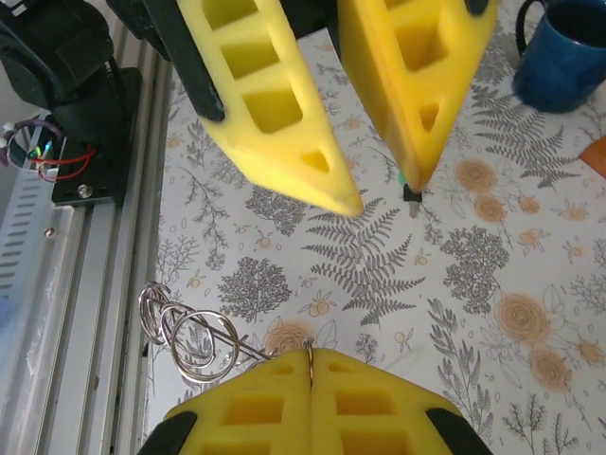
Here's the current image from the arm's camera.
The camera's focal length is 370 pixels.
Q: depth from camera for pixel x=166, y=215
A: The depth is 0.362 m.
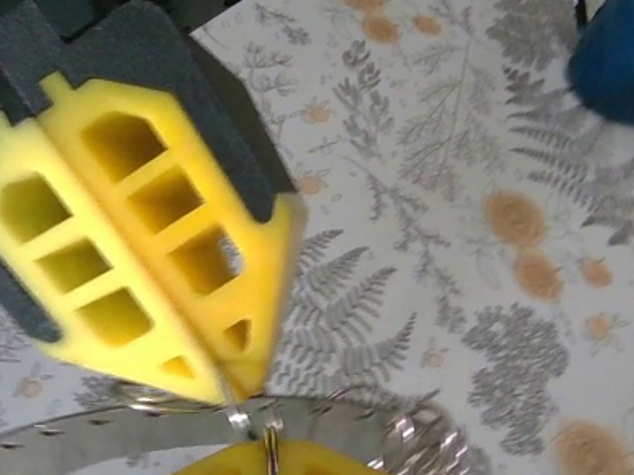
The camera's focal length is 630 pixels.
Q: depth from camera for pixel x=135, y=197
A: The depth is 0.099 m.
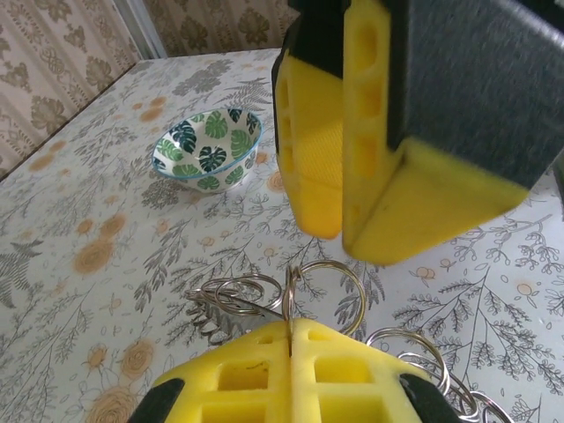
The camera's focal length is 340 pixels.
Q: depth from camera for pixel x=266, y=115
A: The depth is 0.480 m.
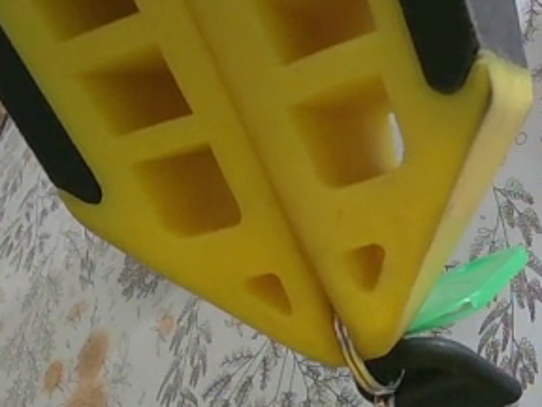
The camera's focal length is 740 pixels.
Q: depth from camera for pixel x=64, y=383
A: The depth is 0.481 m.
